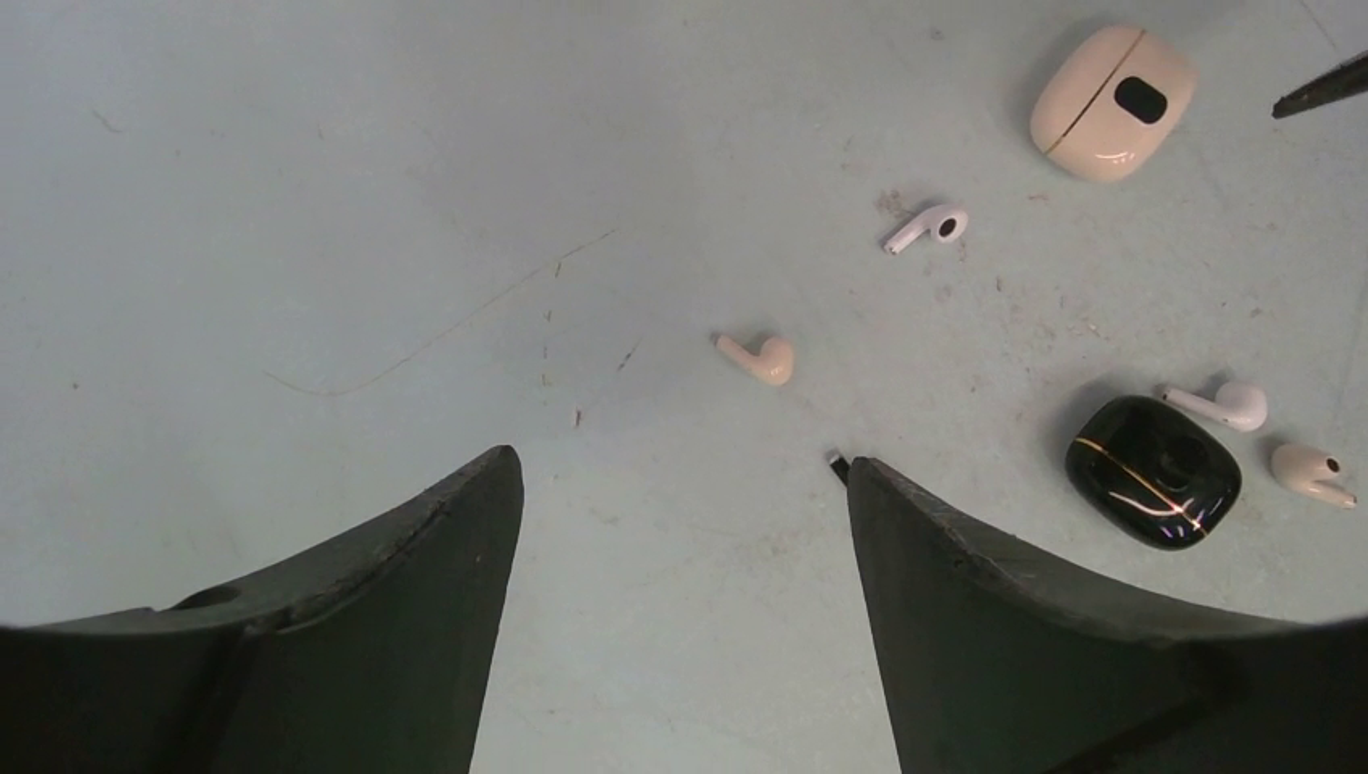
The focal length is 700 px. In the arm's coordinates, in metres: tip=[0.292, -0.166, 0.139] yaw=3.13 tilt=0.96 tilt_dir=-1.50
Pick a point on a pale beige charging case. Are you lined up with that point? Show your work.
Pale beige charging case: pixel (1118, 92)
Where the gripper would land, going straight down: (721, 456)
Gap right in the picture ≈ 0.144 m
Gap up in the picture ≈ 0.130 m
Picture right, in the arm's axes = (cos(yaw), sin(yaw)) = (cos(3.13), sin(3.13)) = (-1.000, 0.012)
Picture up, in the arm's axes = (-sin(yaw), cos(yaw)) = (-0.012, -1.000)
Move = gap right · picture right + gap up · picture up = 0.144 · (-1.000, 0.012) + 0.130 · (-0.012, -1.000) = (-0.146, -0.128) m
Target = tip + move = (0.292, -0.166) + (-0.146, -0.128) = (0.146, -0.294) m
Length of the move = √((-0.146)² + (-0.128)²) = 0.194 m
Lined up (within 0.02 m)? 0.194 ≥ 0.02, so no
